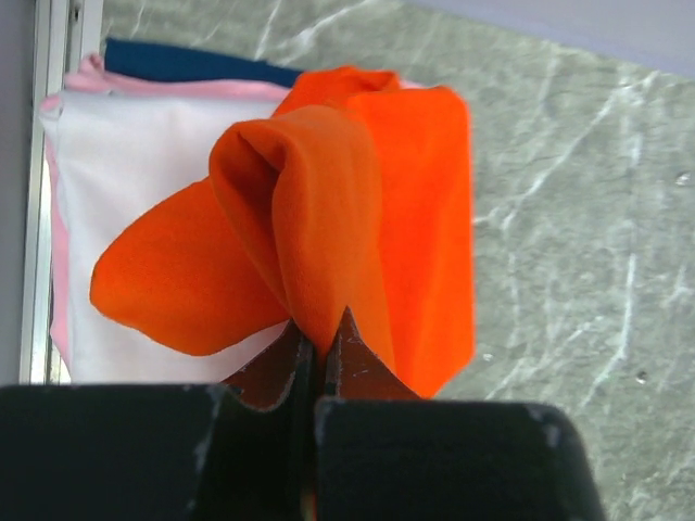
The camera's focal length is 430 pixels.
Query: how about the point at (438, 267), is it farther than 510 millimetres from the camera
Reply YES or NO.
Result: NO
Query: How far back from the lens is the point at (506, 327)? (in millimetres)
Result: 374 millimetres
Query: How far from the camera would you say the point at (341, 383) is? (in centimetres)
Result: 8.1 centimetres
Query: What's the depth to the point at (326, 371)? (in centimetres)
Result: 8.7 centimetres
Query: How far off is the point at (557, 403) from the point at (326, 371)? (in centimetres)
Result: 38.7 centimetres
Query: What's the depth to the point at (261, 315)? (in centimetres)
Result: 16.8 centimetres
